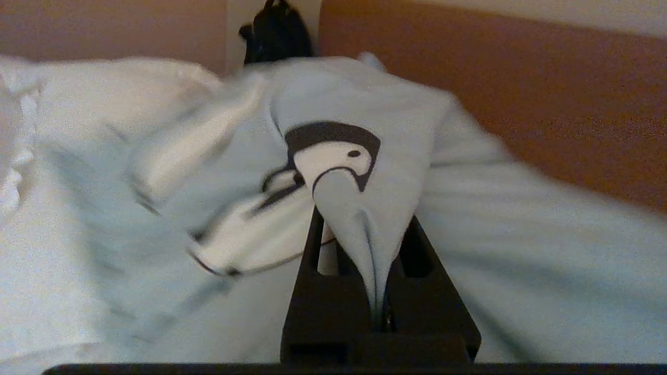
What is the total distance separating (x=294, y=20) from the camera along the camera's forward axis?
1.528 meters

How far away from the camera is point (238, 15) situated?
174.6 centimetres

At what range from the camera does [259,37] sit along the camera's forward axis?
1.480 m

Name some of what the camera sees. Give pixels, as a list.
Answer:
- penguin pillow [333,151]

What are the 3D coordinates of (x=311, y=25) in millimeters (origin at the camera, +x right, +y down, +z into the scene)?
(-102, -727, 1481)

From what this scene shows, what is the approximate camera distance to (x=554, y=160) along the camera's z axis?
0.514 metres

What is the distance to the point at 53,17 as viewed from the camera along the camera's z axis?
1487 millimetres

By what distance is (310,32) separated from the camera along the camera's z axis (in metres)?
1.496

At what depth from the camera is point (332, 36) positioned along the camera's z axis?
1251mm

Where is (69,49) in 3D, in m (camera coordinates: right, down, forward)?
(-1.243, -0.662, 1.568)

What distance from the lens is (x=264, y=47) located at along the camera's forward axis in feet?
4.878
